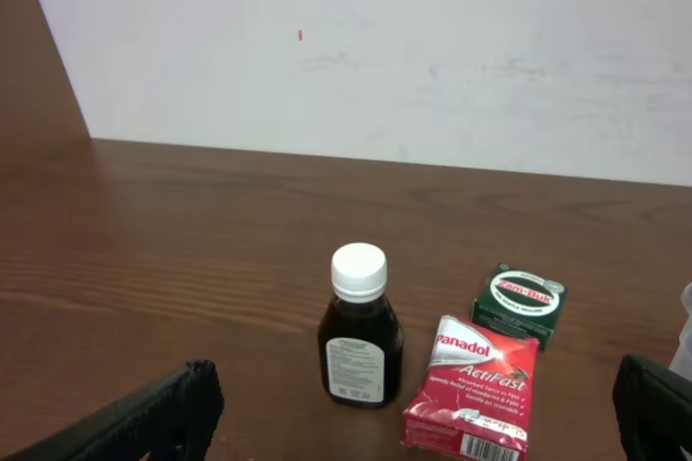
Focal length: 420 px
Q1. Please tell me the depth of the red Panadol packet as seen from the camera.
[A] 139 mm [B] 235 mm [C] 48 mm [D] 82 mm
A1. B

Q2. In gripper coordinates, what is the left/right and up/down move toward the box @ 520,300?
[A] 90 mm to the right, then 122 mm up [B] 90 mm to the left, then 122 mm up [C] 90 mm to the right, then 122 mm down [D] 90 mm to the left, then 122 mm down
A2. C

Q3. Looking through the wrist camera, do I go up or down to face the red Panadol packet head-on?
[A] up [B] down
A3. B

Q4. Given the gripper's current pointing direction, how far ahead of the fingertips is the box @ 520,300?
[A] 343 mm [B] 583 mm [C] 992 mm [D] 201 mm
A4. D

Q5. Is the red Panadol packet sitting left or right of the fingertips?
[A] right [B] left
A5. A

